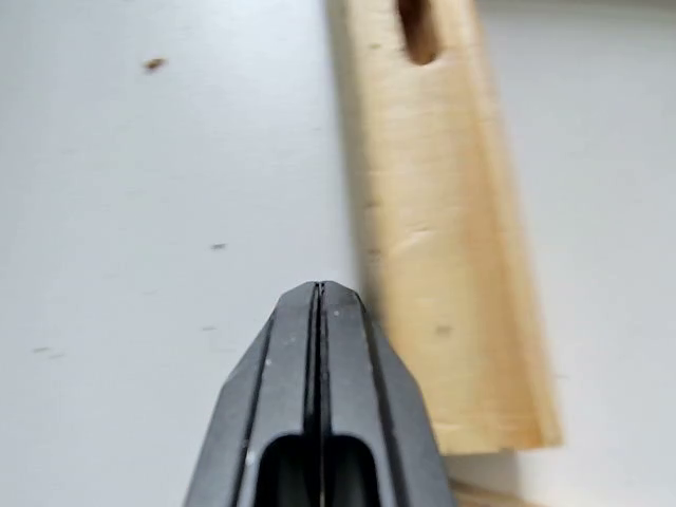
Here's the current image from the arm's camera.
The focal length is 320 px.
- Identify the one closer to the camera: point <256, 164> or point <462, 331>.
A) point <462, 331> B) point <256, 164>
- A)
- In this picture, how far from the camera is point <472, 147>?
A) 21.2 cm B) 32.3 cm C) 13.9 cm D) 9.1 cm
- D)
- How far is point <407, 311> from me, looking through this camera?
A) 3.2 cm B) 5.3 cm C) 8.7 cm
- C)
- Is it point <266, 353> or point <447, 76> that's closer to the camera?
A) point <447, 76> B) point <266, 353>
- B)
- Point <266, 353> from point <332, 296>, distance?
A) 2.2 cm B) 3.9 cm
- A)
- Measure the straight-line distance from point <447, 76> to point <462, 331>.
A) 3.0 cm B) 7.4 cm C) 4.7 cm
- B)
- How much distance separates the camera from point <332, 296>?
A) 5.4 cm B) 7.9 cm
- B)
